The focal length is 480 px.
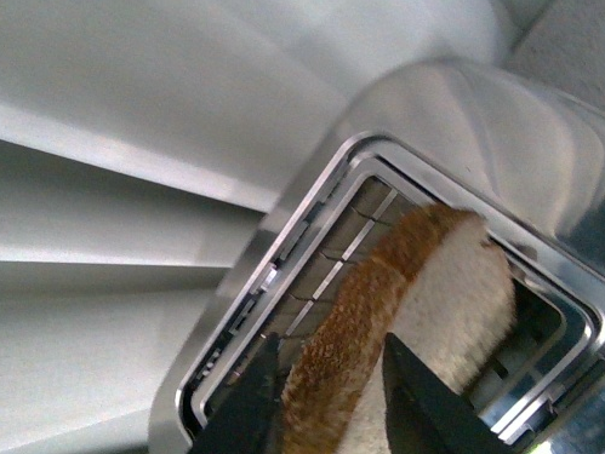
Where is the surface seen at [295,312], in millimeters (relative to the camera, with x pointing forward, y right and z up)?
(225, -4, -40)

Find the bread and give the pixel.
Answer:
[401,328]

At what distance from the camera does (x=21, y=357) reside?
0.786ft

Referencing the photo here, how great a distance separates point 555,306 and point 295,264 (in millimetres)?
103

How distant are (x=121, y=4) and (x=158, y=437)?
0.712 ft

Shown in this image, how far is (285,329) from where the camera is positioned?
22.7cm

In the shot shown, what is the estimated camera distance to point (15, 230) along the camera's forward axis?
0.207m

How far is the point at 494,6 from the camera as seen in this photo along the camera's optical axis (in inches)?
14.29

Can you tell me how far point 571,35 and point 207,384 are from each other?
0.329m

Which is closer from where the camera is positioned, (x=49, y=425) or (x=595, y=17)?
(x=49, y=425)

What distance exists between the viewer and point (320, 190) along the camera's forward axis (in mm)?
211

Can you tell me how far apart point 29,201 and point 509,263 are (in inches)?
8.03

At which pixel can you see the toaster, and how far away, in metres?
(571, 183), 0.159 metres

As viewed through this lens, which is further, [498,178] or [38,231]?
[38,231]

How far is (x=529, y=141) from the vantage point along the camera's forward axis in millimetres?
168

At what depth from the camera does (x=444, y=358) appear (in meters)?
0.158

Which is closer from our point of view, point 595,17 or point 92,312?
point 92,312

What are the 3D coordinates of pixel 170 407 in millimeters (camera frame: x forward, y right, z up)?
(243, -68, -93)

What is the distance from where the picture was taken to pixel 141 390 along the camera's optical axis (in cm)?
30.3
